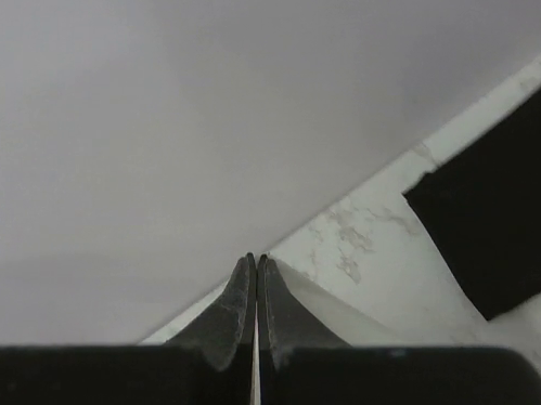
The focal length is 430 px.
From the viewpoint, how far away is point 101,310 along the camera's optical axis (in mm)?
782

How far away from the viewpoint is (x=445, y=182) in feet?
1.85

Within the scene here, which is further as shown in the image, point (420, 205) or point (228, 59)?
point (420, 205)

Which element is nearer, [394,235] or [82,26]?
[82,26]

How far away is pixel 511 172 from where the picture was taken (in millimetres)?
512

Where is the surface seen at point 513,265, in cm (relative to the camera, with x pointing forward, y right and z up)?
(47.7, 27.4, -7.1)

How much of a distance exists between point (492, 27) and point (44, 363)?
0.57 meters

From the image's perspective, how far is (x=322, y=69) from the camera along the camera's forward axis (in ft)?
1.57

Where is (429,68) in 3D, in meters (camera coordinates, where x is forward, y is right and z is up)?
(0.515, 0.192, 0.162)

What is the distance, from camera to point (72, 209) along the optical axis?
0.55 m

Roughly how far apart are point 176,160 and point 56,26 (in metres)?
0.20

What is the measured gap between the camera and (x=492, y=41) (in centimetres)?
50.6

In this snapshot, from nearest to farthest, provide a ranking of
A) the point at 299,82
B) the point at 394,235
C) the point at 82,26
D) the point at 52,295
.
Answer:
1. the point at 82,26
2. the point at 299,82
3. the point at 394,235
4. the point at 52,295

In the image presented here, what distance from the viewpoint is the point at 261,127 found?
0.52 m

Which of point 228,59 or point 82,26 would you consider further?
point 228,59

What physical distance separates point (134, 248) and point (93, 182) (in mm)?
163

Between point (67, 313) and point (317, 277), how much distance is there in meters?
0.46

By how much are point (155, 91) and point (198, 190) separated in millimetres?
174

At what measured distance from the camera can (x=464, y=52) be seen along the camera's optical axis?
509 mm

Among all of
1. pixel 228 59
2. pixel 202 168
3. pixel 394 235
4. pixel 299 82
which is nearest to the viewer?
pixel 228 59

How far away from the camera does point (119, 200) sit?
56.2cm

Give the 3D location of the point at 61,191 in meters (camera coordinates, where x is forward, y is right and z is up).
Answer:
(0.521, -0.260, 0.014)

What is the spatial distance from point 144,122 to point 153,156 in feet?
0.18
